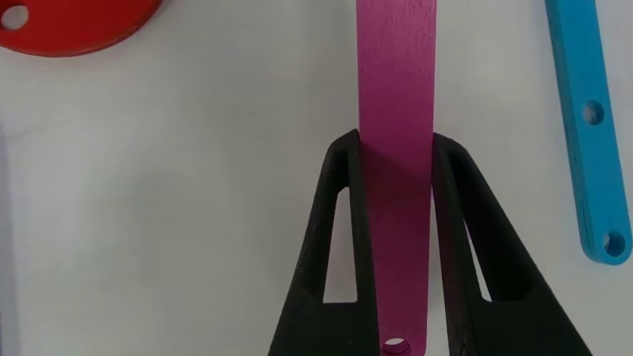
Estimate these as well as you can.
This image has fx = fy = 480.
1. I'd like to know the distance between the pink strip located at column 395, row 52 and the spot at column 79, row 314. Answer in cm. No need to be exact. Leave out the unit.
12
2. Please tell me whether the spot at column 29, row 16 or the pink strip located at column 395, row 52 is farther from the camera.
spot at column 29, row 16
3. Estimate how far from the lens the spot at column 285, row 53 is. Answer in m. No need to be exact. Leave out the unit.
0.16
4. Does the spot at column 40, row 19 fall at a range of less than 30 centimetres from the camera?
Yes
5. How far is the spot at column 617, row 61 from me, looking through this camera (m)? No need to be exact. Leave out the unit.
0.19
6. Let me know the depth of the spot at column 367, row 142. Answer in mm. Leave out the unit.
117
